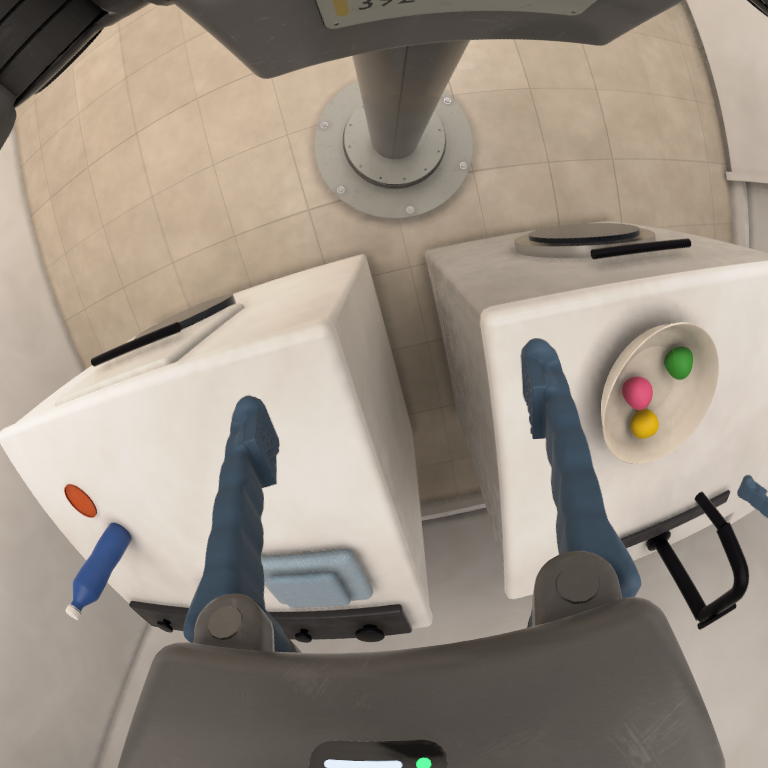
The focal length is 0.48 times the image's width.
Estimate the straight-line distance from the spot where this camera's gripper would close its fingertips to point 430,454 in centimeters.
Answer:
152.8

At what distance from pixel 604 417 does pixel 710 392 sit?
0.760ft

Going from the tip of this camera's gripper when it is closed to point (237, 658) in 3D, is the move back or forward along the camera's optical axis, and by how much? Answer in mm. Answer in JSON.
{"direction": "back", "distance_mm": 127}

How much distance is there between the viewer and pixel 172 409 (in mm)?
503

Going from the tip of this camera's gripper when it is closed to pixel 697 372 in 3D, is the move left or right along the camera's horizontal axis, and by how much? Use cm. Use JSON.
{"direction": "right", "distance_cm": 51.1}

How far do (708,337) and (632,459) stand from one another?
8.95 inches

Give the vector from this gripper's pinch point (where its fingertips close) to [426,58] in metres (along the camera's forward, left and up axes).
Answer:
(0.101, -0.040, 0.347)

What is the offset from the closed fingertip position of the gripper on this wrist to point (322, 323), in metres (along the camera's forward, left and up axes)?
(0.284, 0.083, 0.083)

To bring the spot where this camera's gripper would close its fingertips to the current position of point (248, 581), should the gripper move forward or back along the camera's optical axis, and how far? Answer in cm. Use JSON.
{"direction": "back", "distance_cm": 8.8}

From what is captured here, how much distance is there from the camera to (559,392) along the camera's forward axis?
0.13 meters

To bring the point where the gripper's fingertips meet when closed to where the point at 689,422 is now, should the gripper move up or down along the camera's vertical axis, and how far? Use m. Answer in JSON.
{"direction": "down", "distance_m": 0.059}

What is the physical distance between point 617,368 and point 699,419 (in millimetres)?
230

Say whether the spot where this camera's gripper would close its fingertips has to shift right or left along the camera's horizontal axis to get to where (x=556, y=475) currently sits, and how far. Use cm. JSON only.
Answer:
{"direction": "right", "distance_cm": 4.7}

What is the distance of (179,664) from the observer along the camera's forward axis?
4.7 cm

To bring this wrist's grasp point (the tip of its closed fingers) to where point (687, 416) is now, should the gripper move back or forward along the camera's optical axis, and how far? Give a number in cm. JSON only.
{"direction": "forward", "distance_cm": 29.8}

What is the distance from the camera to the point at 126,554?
0.70m

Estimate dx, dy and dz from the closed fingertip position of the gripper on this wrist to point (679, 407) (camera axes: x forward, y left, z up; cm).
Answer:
(31.1, -50.1, -3.5)

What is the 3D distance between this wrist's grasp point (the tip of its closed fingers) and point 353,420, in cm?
33.9

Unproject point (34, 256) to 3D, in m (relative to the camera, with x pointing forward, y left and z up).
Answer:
(1.148, 1.720, 0.627)

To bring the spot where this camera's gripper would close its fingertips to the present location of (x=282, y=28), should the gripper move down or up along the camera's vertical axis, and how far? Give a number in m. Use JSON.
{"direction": "up", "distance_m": 0.222}
